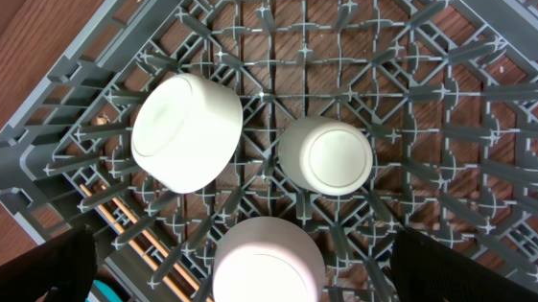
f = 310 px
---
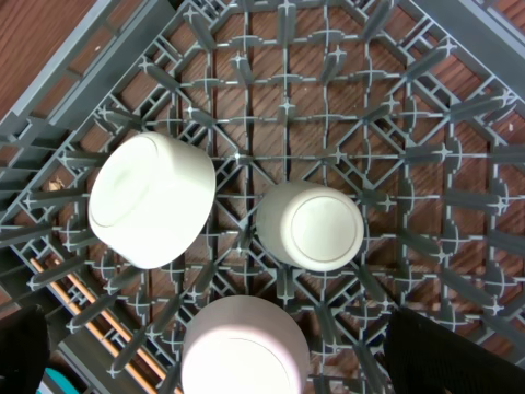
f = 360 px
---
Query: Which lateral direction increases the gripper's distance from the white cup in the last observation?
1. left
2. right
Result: 2
